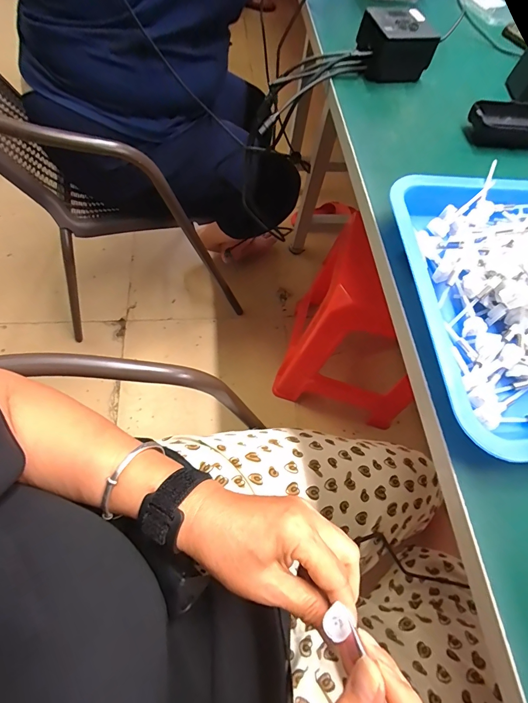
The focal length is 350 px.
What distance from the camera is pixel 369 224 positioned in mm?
346

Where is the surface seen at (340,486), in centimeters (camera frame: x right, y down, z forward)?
(9.7, 17.3, 44.4)

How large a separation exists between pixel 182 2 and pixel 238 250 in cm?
71.1

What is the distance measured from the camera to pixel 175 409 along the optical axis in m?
1.006

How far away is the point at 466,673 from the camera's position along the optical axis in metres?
0.407

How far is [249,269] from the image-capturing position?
121.2cm

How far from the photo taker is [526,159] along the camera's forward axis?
417 millimetres

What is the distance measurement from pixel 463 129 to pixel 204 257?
637 mm

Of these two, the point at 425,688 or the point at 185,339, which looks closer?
the point at 425,688

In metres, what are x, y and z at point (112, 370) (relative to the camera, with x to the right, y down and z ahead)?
(-0.163, 0.020, 0.371)

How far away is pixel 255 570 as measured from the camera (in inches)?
8.89

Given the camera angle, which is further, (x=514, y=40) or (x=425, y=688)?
(x=514, y=40)

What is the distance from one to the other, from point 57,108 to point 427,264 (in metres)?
0.691

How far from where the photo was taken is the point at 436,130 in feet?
1.389

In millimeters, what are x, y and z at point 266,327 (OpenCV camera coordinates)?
(9, -79, 1140)

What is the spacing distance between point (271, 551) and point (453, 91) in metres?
0.599

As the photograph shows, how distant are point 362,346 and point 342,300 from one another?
0.490m

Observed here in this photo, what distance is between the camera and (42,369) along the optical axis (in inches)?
13.49

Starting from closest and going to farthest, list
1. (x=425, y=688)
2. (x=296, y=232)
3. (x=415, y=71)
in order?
(x=425, y=688) → (x=415, y=71) → (x=296, y=232)

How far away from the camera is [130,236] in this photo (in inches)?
49.14

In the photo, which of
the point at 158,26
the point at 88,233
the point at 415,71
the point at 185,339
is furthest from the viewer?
the point at 185,339

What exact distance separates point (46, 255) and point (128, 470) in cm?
129.2

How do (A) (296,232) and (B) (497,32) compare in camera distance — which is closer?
(B) (497,32)
